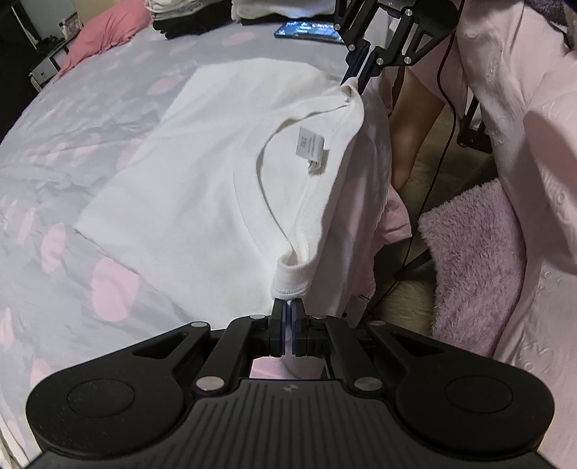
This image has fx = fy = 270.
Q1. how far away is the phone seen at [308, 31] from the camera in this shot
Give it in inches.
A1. 14.8 in

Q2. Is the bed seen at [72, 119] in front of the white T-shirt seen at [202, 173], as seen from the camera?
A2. no

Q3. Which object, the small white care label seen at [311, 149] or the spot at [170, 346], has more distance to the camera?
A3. the small white care label seen at [311, 149]

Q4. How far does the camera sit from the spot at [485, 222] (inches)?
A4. 9.7 in

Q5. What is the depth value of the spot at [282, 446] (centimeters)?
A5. 4.1 cm

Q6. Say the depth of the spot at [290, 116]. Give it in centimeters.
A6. 23.3 cm

